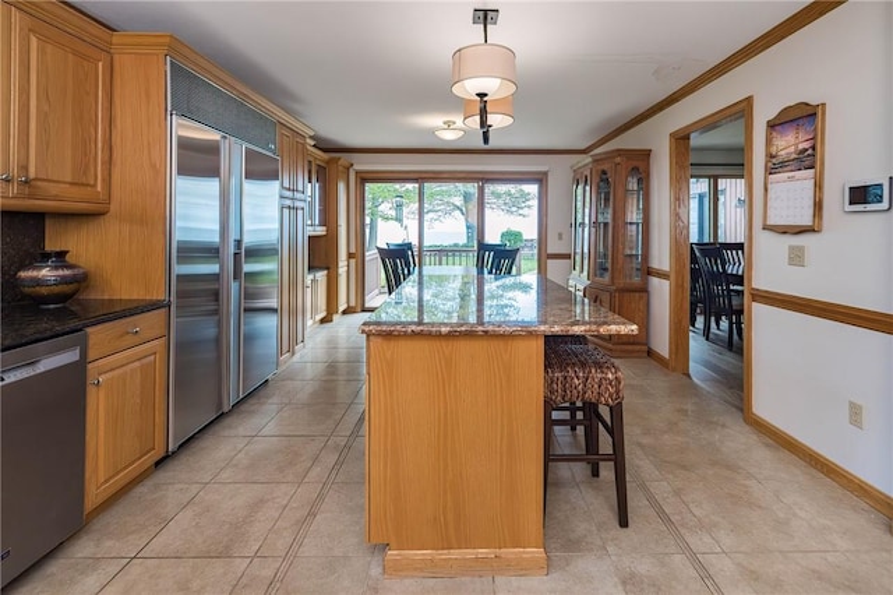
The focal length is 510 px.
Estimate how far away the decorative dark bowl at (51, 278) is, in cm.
222.1
